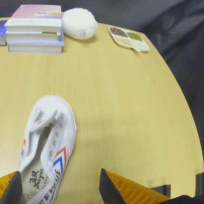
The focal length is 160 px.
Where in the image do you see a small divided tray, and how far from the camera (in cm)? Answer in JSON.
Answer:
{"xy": [128, 38], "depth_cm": 61.3}

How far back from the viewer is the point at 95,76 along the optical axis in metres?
0.43

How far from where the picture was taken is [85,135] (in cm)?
31.3

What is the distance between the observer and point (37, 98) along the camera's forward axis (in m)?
0.33

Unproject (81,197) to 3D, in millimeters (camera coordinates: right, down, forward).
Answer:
(-26, 197, 236)

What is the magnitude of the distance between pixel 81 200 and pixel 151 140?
221mm

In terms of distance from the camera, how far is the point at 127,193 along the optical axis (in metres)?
0.10

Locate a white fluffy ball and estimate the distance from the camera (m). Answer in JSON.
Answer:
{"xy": [79, 23], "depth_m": 0.447}

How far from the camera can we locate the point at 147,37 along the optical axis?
81.6cm

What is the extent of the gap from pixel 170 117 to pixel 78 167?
1.012ft

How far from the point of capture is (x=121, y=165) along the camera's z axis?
11.78 inches

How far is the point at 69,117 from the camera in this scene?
0.948ft

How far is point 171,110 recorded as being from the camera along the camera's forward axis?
0.45 m

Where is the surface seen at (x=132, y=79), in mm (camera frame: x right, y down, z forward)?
(94, -80, 476)

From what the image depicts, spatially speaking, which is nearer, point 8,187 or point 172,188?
point 8,187

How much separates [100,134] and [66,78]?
0.18m

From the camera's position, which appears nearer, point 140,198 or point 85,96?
point 140,198

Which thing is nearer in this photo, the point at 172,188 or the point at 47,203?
the point at 47,203

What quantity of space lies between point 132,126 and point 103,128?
0.07 m
